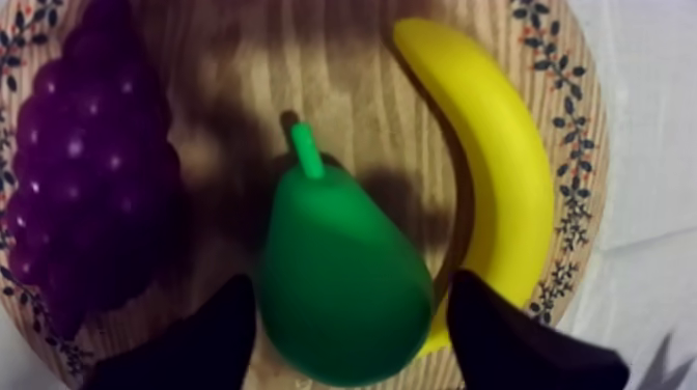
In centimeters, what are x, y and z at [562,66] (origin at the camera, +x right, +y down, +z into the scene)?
(10.3, -6.3, 16.5)

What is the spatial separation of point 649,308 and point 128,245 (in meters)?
0.356

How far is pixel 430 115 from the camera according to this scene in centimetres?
17.3

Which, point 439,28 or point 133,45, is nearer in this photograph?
point 133,45

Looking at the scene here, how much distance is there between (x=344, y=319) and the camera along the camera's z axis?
0.416 ft

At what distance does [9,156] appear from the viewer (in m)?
0.135

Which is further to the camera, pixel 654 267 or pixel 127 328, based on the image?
pixel 654 267

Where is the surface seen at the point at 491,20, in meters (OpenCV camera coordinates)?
(0.064, -0.080, 0.159)

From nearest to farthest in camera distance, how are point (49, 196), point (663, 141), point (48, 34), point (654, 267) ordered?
point (49, 196), point (48, 34), point (663, 141), point (654, 267)

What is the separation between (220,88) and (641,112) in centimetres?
24.4

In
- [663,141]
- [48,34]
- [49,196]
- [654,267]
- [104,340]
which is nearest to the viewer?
[49,196]

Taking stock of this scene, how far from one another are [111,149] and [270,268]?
0.065 m

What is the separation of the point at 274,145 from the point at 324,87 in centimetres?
3.2

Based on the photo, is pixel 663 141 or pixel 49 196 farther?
pixel 663 141

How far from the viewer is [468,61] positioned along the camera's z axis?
136 mm

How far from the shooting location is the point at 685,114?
8.26 inches

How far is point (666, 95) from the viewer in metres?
0.203

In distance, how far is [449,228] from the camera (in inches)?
7.41

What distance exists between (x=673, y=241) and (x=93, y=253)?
1.191ft

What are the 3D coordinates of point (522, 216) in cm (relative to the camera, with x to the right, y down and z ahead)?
(7.0, 0.7, 15.0)

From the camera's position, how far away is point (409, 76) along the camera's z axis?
166 millimetres

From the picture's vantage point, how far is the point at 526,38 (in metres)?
0.161

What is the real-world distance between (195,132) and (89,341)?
126 mm
